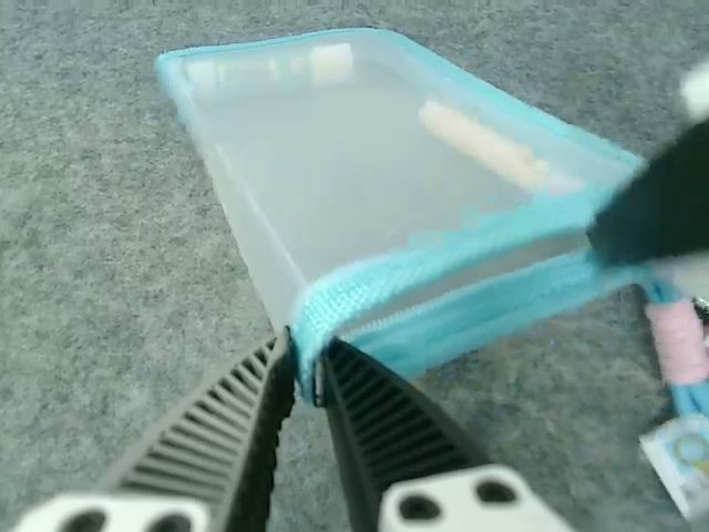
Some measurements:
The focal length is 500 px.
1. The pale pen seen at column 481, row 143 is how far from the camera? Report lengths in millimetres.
221
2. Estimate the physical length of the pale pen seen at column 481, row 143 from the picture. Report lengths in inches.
2.5
